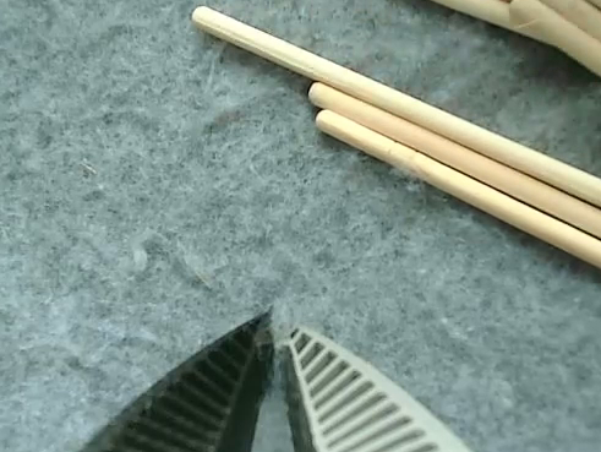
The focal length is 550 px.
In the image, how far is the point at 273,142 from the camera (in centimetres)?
14.7

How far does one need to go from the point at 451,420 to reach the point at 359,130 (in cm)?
7.4

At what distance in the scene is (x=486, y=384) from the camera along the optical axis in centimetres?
13.2

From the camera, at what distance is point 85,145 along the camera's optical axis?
0.153 meters

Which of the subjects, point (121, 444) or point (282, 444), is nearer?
point (121, 444)

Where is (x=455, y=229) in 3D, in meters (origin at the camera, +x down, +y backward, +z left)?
(0.001, -0.138, -0.039)

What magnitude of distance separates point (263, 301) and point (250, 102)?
2.10 inches

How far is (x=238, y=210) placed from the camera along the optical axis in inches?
5.73

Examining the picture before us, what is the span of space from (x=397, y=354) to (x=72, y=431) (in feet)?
0.284

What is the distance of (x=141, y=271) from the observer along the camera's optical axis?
0.146 meters

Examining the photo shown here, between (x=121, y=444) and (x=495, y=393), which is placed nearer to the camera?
(x=121, y=444)

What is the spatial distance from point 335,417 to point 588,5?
11.3 cm

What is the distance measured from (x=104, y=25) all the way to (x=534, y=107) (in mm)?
117

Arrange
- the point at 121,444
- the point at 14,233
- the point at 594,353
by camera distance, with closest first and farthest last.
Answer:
the point at 121,444 < the point at 594,353 < the point at 14,233

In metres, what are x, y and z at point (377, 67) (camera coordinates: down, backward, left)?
(-0.041, -0.145, -0.020)

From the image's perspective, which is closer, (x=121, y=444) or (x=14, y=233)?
(x=121, y=444)

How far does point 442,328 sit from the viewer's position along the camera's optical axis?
0.444 ft

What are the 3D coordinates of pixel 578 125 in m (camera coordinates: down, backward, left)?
(-0.024, -0.137, -0.068)

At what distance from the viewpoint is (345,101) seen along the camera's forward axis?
5.59 inches

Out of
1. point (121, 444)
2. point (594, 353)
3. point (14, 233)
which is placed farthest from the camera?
point (14, 233)

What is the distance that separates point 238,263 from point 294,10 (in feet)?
0.229

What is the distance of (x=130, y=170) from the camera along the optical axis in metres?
0.150

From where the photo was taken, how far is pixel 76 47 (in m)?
0.158
